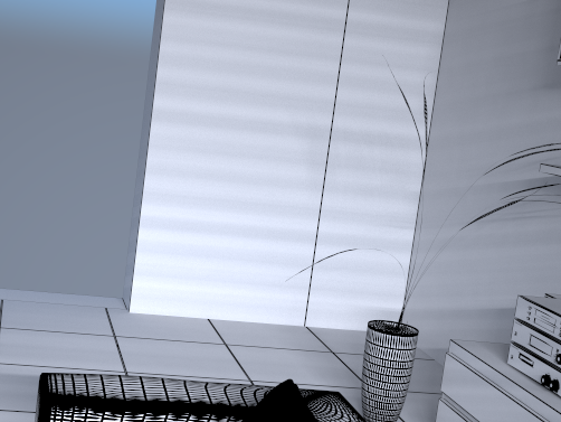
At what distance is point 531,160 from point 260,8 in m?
1.77

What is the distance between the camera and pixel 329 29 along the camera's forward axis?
5.74 meters

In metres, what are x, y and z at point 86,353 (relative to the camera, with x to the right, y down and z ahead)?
(-0.95, 0.70, 4.79)

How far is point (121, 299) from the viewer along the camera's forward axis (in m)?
6.01

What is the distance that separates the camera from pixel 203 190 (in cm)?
570

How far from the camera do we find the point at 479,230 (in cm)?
527

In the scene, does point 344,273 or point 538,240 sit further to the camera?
point 344,273

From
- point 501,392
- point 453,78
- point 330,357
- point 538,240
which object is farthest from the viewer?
point 453,78

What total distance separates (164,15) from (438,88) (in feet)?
5.50

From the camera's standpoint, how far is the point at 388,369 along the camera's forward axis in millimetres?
4252

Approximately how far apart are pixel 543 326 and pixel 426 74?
2538 mm

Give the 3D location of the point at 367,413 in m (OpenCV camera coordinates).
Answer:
(0.37, 0.87, 4.34)

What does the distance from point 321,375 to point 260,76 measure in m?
1.76

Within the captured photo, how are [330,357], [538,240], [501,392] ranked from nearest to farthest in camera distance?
1. [501,392]
2. [538,240]
3. [330,357]

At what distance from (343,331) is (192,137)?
149 cm

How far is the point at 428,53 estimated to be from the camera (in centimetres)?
591

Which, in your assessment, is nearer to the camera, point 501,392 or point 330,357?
point 501,392

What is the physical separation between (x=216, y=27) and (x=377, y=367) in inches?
89.7

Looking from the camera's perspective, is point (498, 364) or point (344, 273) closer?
point (498, 364)

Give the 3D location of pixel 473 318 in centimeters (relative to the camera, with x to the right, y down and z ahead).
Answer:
(99, 55, 525)

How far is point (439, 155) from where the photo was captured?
5.83 meters

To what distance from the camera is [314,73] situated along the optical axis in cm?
576

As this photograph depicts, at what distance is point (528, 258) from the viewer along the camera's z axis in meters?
4.78
